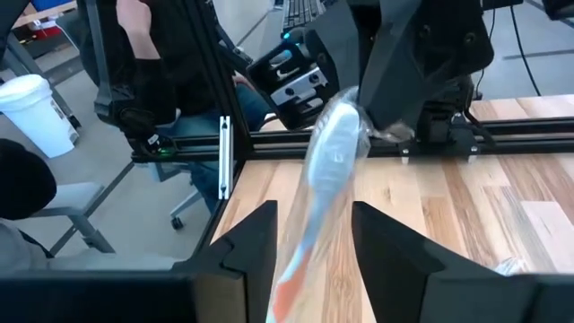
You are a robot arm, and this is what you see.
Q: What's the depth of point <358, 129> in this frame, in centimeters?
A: 9.0 cm
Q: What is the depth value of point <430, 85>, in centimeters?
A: 11.5 cm
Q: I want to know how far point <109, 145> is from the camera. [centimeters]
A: 244.1 cm
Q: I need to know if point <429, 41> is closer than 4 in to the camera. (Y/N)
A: N
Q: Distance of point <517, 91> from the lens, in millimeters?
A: 2137 mm
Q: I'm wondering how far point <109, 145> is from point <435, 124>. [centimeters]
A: 262.1 cm
